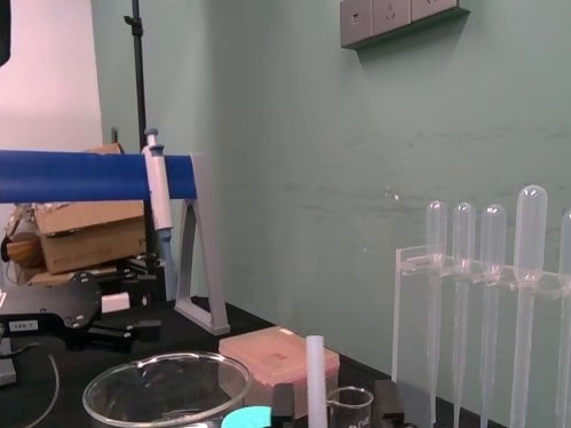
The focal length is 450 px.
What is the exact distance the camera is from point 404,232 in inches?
32.51

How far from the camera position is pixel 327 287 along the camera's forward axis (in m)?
1.016

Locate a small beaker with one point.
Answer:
(350, 421)

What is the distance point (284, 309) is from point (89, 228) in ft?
3.356

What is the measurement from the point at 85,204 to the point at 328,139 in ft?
4.002

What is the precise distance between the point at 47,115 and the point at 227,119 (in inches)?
59.79

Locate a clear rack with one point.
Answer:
[508,272]

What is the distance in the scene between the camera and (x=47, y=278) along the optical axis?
174.5 cm

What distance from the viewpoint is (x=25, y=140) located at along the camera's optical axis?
2.369 metres

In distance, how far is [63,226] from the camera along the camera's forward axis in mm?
1769

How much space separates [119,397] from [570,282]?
265mm

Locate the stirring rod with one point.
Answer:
(318, 396)

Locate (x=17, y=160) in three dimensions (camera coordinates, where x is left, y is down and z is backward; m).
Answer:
(0.327, -0.064, -0.569)

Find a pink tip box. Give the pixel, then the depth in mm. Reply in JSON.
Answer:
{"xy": [280, 364], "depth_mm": 433}

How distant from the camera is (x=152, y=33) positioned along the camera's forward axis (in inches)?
70.25

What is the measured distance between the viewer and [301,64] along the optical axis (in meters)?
1.048

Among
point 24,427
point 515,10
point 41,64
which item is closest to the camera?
point 24,427

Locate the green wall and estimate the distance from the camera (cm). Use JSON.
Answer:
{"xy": [316, 166], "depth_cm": 102.6}

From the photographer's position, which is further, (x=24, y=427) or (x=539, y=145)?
(x=539, y=145)

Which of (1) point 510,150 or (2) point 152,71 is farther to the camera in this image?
(2) point 152,71

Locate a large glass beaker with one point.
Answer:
(164, 412)

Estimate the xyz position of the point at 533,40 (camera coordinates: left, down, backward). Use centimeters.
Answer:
(-34.4, -24.0, -61.9)

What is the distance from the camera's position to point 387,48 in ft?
2.750
